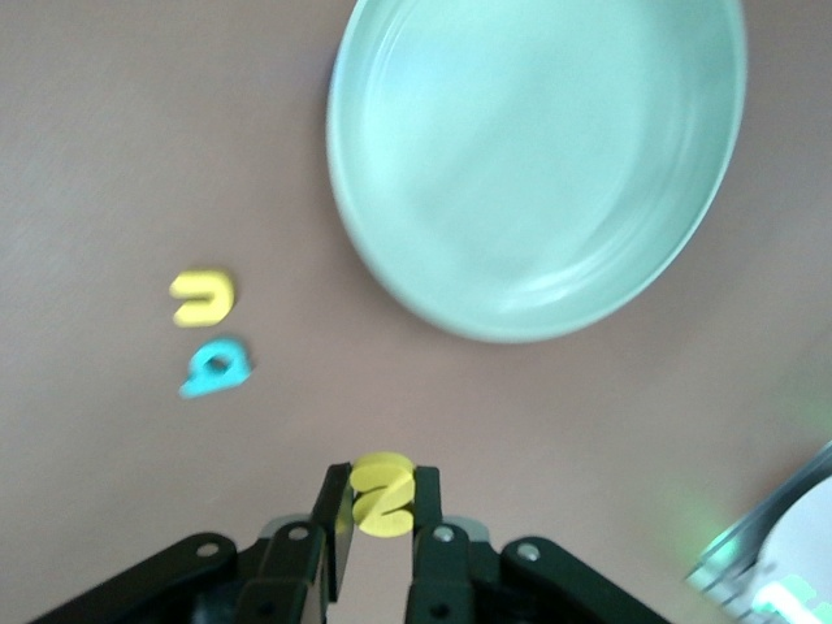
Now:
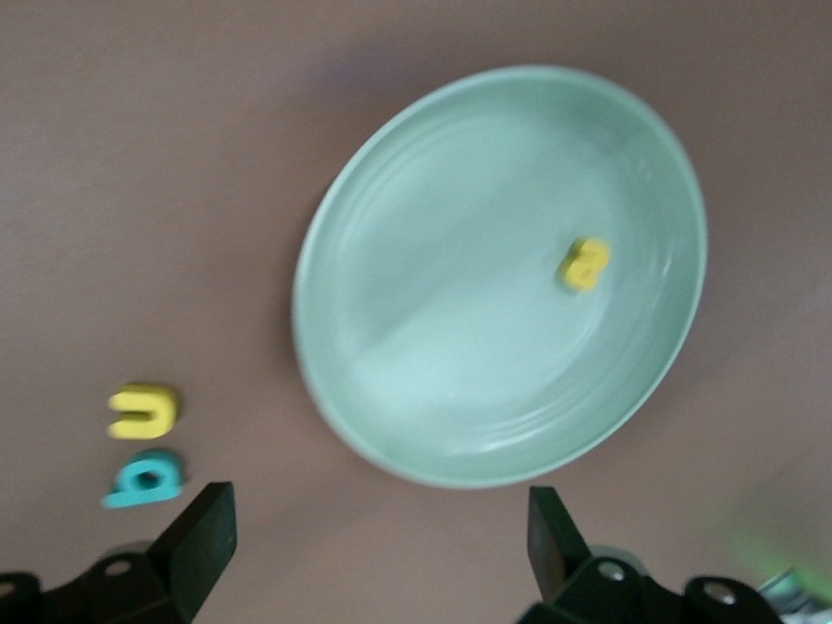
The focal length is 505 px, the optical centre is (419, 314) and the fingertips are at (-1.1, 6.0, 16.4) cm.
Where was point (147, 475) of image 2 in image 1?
[216, 361]
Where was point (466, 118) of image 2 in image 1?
out of view
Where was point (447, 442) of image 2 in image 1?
[500, 297]
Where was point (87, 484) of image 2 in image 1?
[163, 377]
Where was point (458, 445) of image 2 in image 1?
[511, 299]
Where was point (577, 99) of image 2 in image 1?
out of view
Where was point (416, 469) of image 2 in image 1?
[472, 322]
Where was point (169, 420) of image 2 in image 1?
[228, 301]
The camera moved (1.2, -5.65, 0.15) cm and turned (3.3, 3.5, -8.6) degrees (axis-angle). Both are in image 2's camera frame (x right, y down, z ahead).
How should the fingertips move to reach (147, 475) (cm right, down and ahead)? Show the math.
In image 1: (216, 361)
Lens distortion: small
With the camera's turn undone = (216, 361) rotated by (-3.3, -3.5, 8.6) degrees = (171, 358)
Shift in y = 358 − 475 = -117 px
Pixels from centre = 358 − 314 = 44 px
Depth = (focal length × move down − pixels from centre × move ahead) / shift = (505 × (-5.65) − 44 × 0.15) / (-117) = (-2853.25 − 6.6) / (-117) = -2859.85 / (-117) = 24.4 cm
Right of the camera ≈ -13.3 cm
Down from the camera ≈ 7.9 cm
Offset = (right, down, depth) − fingertips = (-13.3, 7.9, 24.4) − (-1.1, 6.0, 16.4) = (-12.2, 1.9, 8.0) cm
If I closed now, would that point be between the fingertips? no
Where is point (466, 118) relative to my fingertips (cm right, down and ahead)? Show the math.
In image 1: out of view, so can't triangulate
Estimated depth ≈ 21.1 cm
Right of the camera = (x − centre x) × depth / focal length = (466 − 419) × 21.1 / 505 = 2.0 cm
Down from the camera = (y − centre y) × depth / focal length = (118 − 314) × 21.1 / 505 = -8.2 cm
Offset = (right, down, depth) − fingertips = (2.0, -8.2, 21.1) − (-1.1, 6.0, 16.4) = (3.1, -14.2, 4.7) cm
If I closed now, would that point be between the fingertips? no
